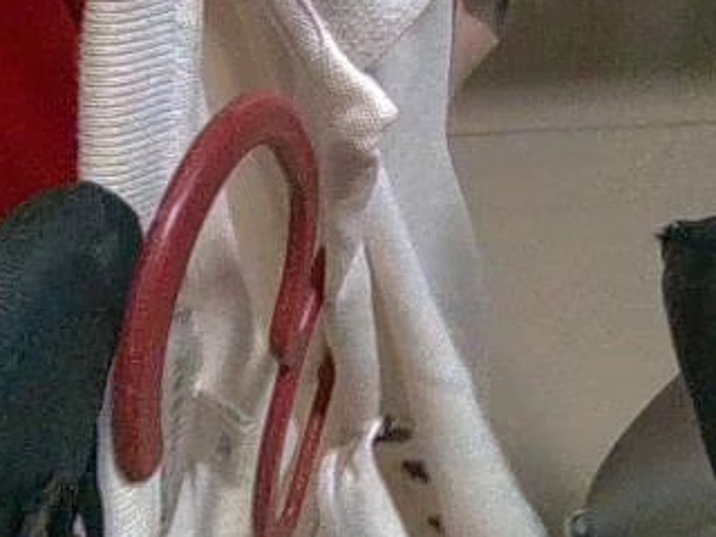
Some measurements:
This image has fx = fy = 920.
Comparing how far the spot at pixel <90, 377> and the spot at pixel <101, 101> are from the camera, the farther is the spot at pixel <101, 101>.
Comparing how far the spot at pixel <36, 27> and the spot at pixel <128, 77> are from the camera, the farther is the spot at pixel <36, 27>.
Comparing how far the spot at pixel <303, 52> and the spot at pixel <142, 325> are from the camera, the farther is the spot at pixel <303, 52>.
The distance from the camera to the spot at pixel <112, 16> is 11.5 centimetres.
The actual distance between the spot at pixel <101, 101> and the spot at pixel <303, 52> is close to 3.0 centimetres.
